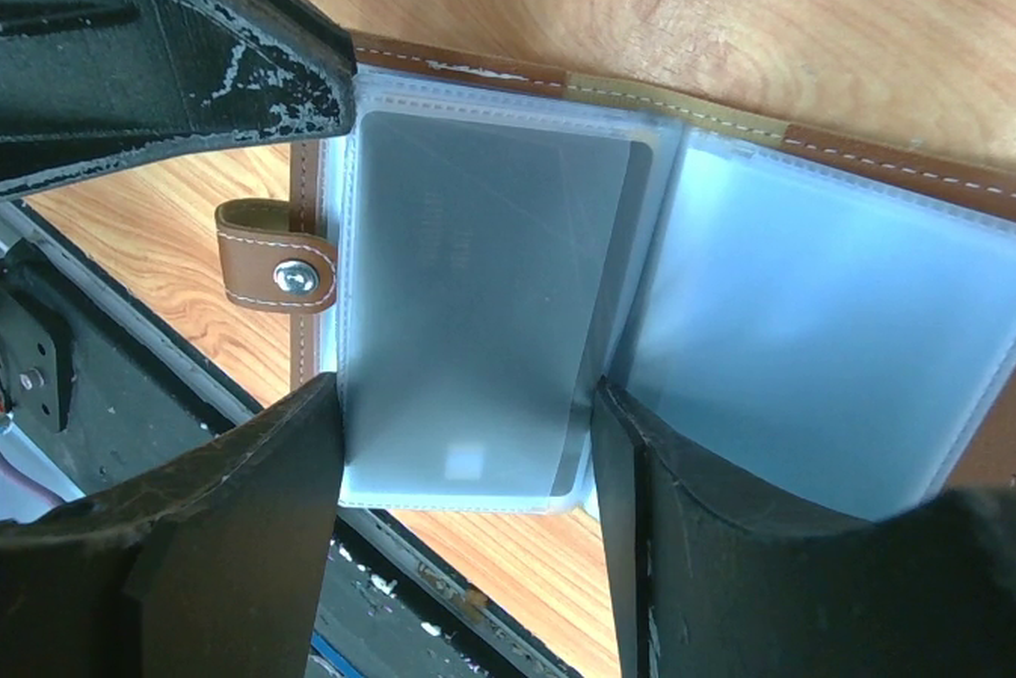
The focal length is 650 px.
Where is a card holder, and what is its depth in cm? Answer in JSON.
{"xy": [578, 240], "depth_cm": 12.6}
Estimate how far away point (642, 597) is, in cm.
9.2
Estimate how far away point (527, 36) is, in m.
0.135
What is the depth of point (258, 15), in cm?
9.5
